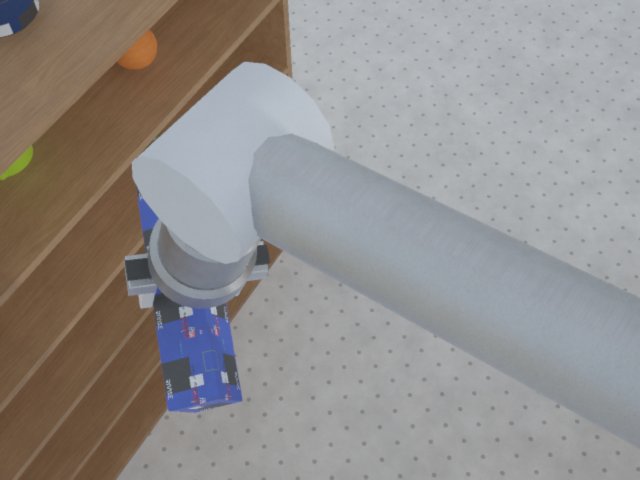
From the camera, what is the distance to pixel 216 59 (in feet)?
3.524

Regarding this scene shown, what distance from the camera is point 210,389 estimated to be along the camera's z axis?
1.919ft

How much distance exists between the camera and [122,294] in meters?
1.226

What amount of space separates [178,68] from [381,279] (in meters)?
0.785

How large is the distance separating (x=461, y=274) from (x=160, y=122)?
747 mm

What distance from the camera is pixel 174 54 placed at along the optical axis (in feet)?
3.544

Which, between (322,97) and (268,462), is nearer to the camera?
(268,462)

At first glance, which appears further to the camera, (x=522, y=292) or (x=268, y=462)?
(x=268, y=462)

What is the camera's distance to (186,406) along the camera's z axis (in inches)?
23.15

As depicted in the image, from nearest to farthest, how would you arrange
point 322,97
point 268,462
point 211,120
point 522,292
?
1. point 522,292
2. point 211,120
3. point 268,462
4. point 322,97

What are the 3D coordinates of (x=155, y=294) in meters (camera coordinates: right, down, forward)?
(-0.127, 0.042, 0.616)

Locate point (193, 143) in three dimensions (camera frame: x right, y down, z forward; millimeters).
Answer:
(-60, -46, 378)

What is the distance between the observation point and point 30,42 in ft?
2.886

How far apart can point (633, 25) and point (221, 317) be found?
1.713 meters

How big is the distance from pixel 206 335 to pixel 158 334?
0.132ft

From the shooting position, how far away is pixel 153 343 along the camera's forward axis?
1.348 m

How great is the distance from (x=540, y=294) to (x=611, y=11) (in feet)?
6.265

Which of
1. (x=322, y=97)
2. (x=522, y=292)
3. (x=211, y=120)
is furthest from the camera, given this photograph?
(x=322, y=97)

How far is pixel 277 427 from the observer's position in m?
1.435

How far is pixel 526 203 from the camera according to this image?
1.697m

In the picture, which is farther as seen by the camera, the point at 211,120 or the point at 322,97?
the point at 322,97

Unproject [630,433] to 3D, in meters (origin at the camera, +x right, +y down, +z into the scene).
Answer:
(0.121, 0.075, 0.312)

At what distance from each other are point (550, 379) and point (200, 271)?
0.238 meters
